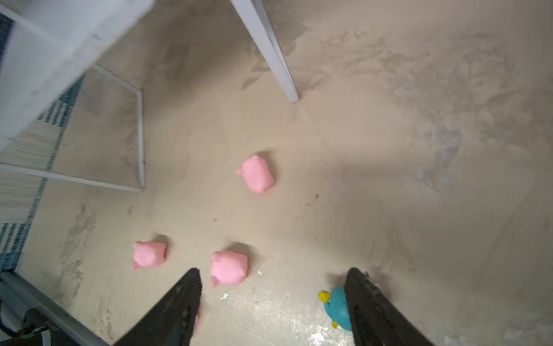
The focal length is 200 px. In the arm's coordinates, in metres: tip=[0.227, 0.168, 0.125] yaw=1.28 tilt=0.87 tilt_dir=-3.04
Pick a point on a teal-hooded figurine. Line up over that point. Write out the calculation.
Teal-hooded figurine: pixel (336, 305)
Spot straight below the gripper: (319, 260)
Gap right in the picture ≈ 0.016 m
Gap up in the picture ≈ -0.030 m
Picture right, in the arm's axes = (cos(yaw), sin(yaw)) = (cos(1.28), sin(1.28)) = (0.287, 0.958)
Picture up, in the arm's axes = (-sin(yaw), cos(yaw)) = (-0.958, 0.287)
Move = gap right * picture right + gap up * picture up = 0.016 * (0.287, 0.958) + (-0.030) * (-0.958, 0.287) = (0.033, 0.007) m
Goal = tip + move = (0.227, 0.168) + (0.033, 0.007) = (0.260, 0.175) m
Length of the move = sqrt(0.033^2 + 0.007^2) = 0.034 m
Already lined up (within 0.02 m)? 0.034 >= 0.02, so no
